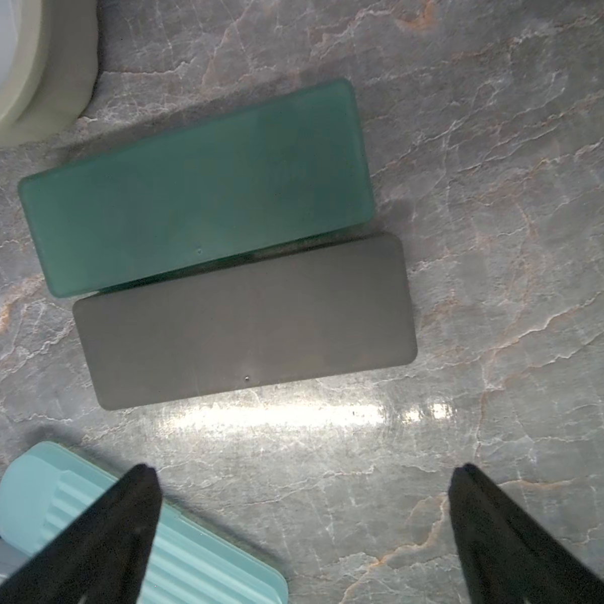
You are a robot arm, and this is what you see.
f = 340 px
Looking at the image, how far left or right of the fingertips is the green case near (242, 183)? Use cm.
Left by 3.0 centimeters.
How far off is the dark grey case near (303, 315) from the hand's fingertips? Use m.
0.097 meters.
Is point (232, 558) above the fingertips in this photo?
No.
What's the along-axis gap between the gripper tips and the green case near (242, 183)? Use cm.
11.8 centimeters.
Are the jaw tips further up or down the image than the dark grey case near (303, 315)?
Down.
